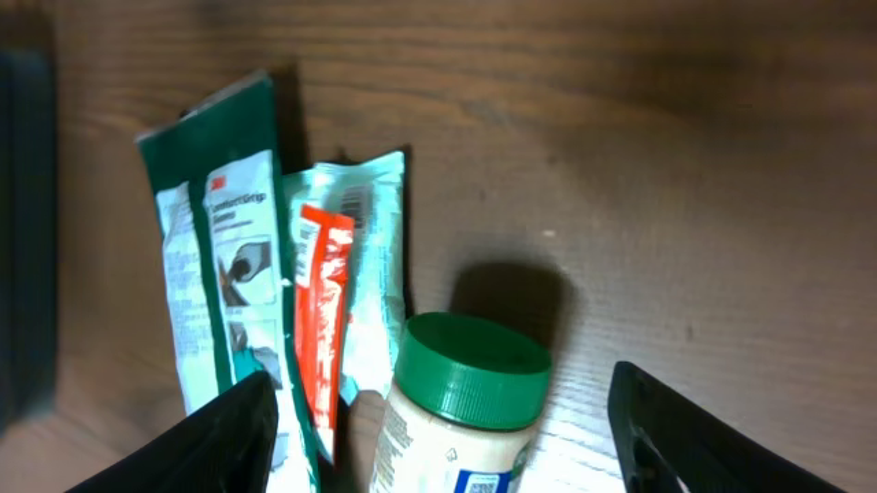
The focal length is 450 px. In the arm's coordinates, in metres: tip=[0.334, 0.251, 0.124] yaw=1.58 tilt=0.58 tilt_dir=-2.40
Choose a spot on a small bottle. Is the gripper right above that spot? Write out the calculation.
Small bottle: pixel (473, 370)
Where the gripper would land: (546, 315)
Error right in the image ≈ -0.015 m
Error up in the image ≈ -0.012 m
Image right, in the arm's axes = (cos(yaw), sin(yaw)) = (cos(1.58), sin(1.58)) = (-0.009, 1.000)
Image up, in the arm's axes = (-sin(yaw), cos(yaw)) = (-1.000, -0.009)
Move = error right * image right + error up * image up = -0.015 * (-0.009, 1.000) + (-0.012) * (-1.000, -0.009) = (0.012, -0.015) m
Goal = tip + move = (0.334, 0.251) + (0.012, -0.015) = (0.346, 0.236) m
Distance to move = sqrt(0.012^2 + (-0.015)^2) = 0.019 m
Lined up (within 0.02 m)? 0.019 < 0.02, so yes
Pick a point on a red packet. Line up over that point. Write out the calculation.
Red packet: pixel (324, 234)
Where the gripper would land: (546, 315)
Error right in the image ≈ -0.098 m
Error up in the image ≈ 0.039 m
Image right, in the arm's axes = (cos(yaw), sin(yaw)) = (cos(1.58), sin(1.58)) = (-0.009, 1.000)
Image up, in the arm's axes = (-sin(yaw), cos(yaw)) = (-1.000, -0.009)
Move = error right * image right + error up * image up = -0.098 * (-0.009, 1.000) + 0.039 * (-1.000, -0.009) = (-0.038, -0.098) m
Goal = tip + move = (0.334, 0.251) + (-0.038, -0.098) = (0.296, 0.153) m
Distance to move = sqrt((-0.038)^2 + (-0.098)^2) = 0.105 m
Lined up already (within 0.02 m)? 0.105 >= 0.02, so no
